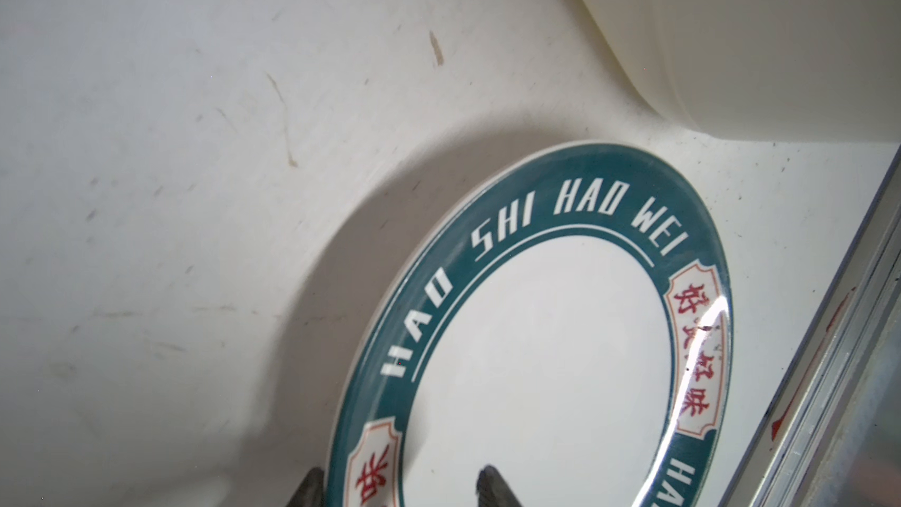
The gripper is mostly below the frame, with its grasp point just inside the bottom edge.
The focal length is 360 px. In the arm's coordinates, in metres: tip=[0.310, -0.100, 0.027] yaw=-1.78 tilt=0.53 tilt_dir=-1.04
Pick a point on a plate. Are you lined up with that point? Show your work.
Plate: at (544, 360)
Going straight down, the gripper lands at: (389, 469)
Gap right in the picture ≈ 0.066 m
Gap up in the picture ≈ 0.018 m
Picture right, in the arm's axes = (cos(yaw), sin(yaw)) = (cos(-1.78), sin(-1.78)) = (-0.208, -0.978)
Picture up, in the arm's axes = (-sin(yaw), cos(yaw)) = (0.978, -0.208)
Move = gap right × picture right + gap up × picture up = 0.066 × (-0.208, -0.978) + 0.018 × (0.978, -0.208) = (0.004, -0.068) m
Target = tip + move = (0.310, -0.100) + (0.004, -0.068) = (0.314, -0.168) m
Distance to move = √(0.004² + (-0.068)²) = 0.068 m
Lined up (within 0.02 m)? 0.068 ≥ 0.02, so no
